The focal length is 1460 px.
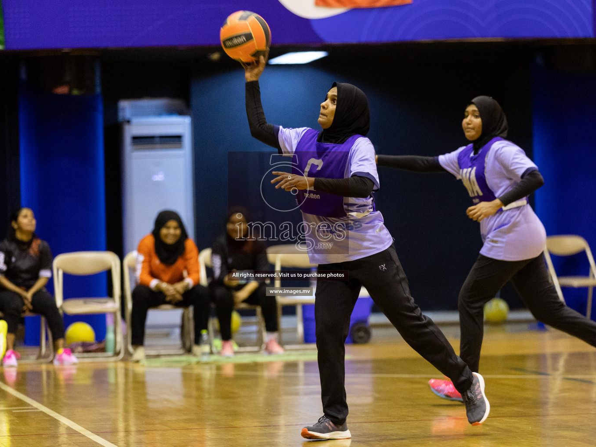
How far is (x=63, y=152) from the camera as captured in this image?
15.8 meters

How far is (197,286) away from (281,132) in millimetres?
6973

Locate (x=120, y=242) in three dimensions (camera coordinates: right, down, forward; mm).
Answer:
(-2285, 244, 18704)

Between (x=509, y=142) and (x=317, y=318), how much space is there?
205cm

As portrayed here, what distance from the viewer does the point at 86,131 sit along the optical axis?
52.5ft

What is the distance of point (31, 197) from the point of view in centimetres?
1596

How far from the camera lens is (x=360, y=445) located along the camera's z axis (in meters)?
6.13

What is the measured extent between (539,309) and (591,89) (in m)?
9.33

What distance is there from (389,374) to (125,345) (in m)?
5.21

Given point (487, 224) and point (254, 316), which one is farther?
point (254, 316)

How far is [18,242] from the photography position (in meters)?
13.7

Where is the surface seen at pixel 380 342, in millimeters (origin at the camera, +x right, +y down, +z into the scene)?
(853, 1236, 15131)

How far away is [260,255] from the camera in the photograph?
45.4 ft

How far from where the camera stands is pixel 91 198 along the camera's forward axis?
1611 centimetres

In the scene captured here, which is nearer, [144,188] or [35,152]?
[35,152]

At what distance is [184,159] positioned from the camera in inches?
749

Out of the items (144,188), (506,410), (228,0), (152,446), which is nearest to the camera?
(152,446)

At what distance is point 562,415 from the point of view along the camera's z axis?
7353mm

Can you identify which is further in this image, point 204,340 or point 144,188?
point 144,188

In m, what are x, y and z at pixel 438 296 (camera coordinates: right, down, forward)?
(1.88, 0.98, 19.54)

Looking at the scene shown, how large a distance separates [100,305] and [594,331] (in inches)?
271

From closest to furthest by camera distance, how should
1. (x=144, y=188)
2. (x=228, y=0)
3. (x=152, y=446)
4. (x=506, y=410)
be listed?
(x=152, y=446) < (x=506, y=410) < (x=228, y=0) < (x=144, y=188)

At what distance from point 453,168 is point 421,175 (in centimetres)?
1149
